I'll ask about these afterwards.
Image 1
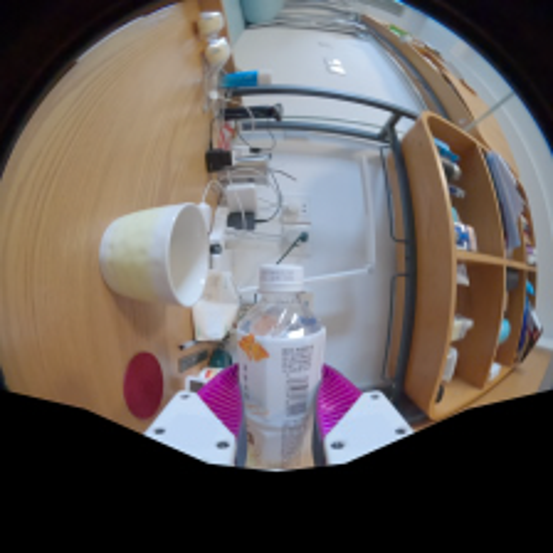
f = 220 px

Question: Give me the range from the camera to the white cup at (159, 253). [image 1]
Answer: ~0.130 meters

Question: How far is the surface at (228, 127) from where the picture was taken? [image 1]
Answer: ~0.474 meters

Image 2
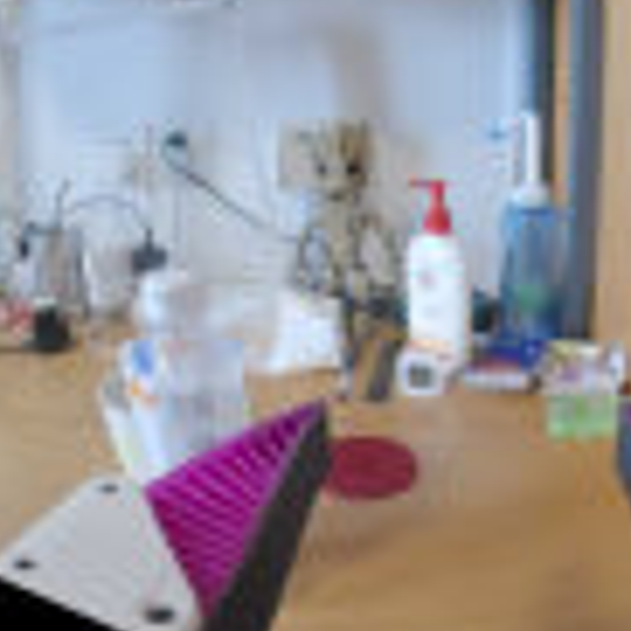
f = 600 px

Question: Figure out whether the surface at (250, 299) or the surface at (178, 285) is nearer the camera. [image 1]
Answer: the surface at (178, 285)

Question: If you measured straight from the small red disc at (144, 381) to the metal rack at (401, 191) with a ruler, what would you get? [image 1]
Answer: ~0.676 meters

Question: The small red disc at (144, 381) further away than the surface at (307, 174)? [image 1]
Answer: no

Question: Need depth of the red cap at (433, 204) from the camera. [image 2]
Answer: ~0.579 meters

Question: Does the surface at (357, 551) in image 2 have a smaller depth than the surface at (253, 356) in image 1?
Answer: no

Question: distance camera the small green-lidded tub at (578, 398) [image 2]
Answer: ~0.528 meters

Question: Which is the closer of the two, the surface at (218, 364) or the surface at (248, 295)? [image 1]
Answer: the surface at (218, 364)

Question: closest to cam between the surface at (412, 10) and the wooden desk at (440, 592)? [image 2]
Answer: the wooden desk at (440, 592)

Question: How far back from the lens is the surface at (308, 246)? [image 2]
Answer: ~0.748 meters

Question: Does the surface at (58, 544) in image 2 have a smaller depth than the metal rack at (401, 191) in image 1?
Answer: yes

